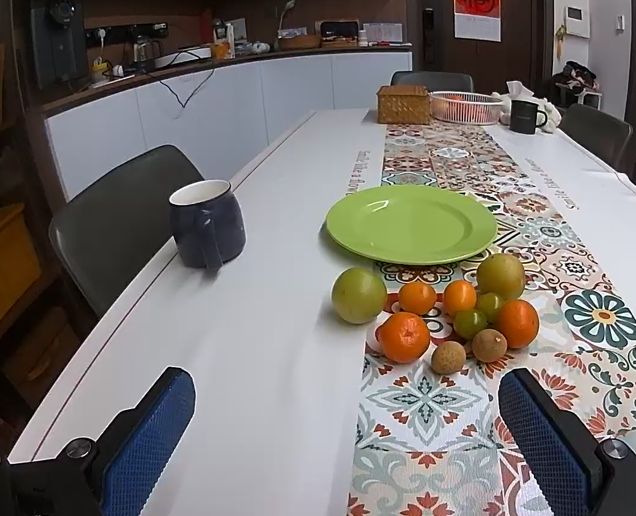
[INFO] distant one of the spot at pixel (610,45), the spot at pixel (400,392): the spot at pixel (610,45)
[INFO] distant one of the spot at pixel (315,51), the spot at pixel (229,70): the spot at pixel (315,51)
[INFO] distant one of the spot at pixel (260,144), the spot at pixel (532,371): the spot at pixel (260,144)
